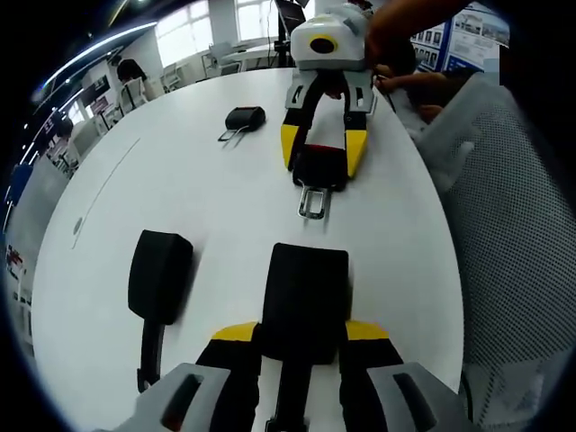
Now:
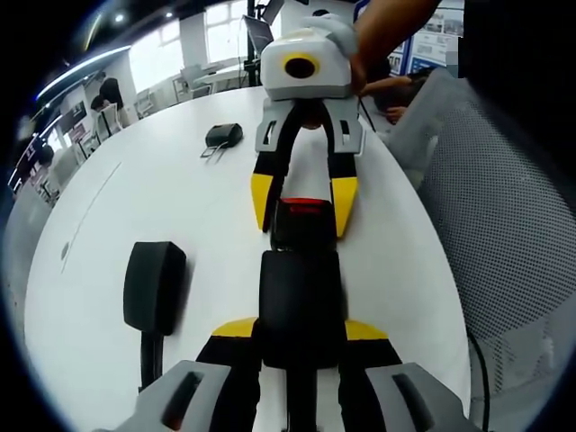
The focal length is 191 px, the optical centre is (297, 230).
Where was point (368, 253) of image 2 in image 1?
[382, 265]
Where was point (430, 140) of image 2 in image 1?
[463, 145]
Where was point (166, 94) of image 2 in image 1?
[193, 70]
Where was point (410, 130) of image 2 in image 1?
[444, 133]
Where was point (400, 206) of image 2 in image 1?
[423, 216]
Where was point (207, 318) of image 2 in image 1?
[209, 314]
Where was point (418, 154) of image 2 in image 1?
[448, 157]
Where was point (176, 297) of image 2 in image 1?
[181, 287]
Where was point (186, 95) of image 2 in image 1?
[215, 71]
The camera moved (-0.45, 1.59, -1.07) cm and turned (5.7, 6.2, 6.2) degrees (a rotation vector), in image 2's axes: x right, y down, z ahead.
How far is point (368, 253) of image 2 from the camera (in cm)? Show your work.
Match in image 1: (382, 265)
Lens distortion: too large to triangulate
Depth ≈ 15.3 cm
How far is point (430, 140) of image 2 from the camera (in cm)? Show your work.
Match in image 1: (463, 145)
Lens distortion: too large to triangulate
Depth ≈ 21.3 cm
